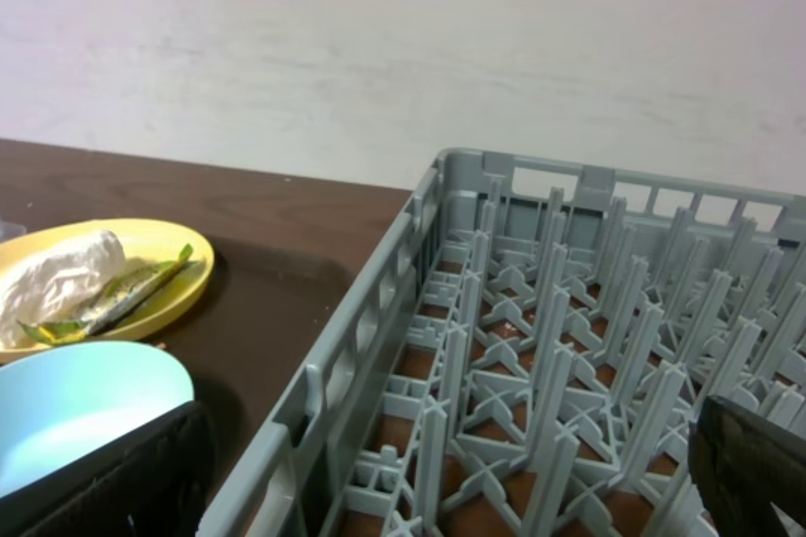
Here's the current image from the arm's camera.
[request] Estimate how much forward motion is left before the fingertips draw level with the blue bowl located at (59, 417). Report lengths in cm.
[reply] 13.0 cm
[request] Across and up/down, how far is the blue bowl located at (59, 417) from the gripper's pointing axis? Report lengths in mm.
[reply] 209 mm left and 112 mm down
